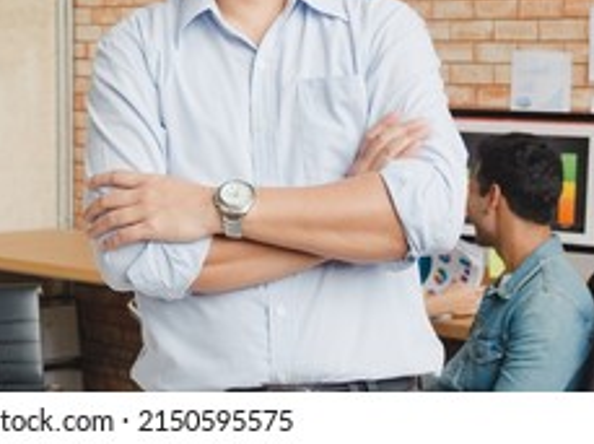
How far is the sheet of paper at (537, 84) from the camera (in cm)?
622.7
